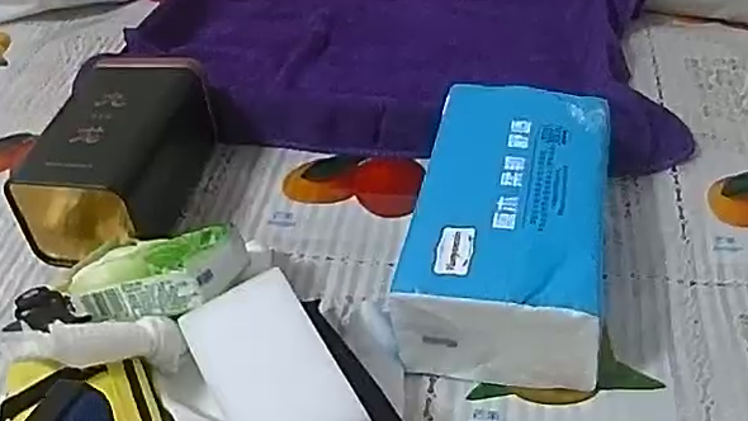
From the camera's view, is it untrue that the blue tissue pack is not to the left of the white sponge block located at (x=293, y=415)? -> no
Suppose the blue tissue pack stays put and the white sponge block located at (x=293, y=415) gets nudged away from it. Seen from the camera, does the white sponge block located at (x=293, y=415) slide left or right? -> left
When handing tools across in bottom-to-top image order, which of the blue tissue pack or the white sponge block located at (x=293, y=415) passes over first? -> the white sponge block
